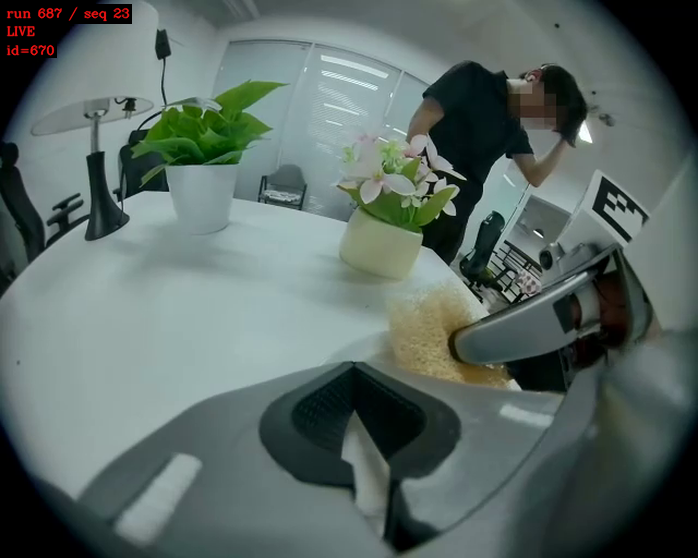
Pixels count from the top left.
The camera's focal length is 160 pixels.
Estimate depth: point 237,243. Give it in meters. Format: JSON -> {"value_m": 0.195}
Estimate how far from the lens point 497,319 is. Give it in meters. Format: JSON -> {"value_m": 0.076}
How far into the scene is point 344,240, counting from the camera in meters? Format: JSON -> {"value_m": 0.236}
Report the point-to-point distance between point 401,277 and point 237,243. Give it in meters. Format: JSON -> {"value_m": 0.243}
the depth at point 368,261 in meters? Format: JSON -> {"value_m": 0.225}
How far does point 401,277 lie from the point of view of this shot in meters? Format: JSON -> {"value_m": 0.248}
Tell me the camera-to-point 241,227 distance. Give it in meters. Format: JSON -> {"value_m": 0.231}
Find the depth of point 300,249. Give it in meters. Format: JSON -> {"value_m": 0.233}
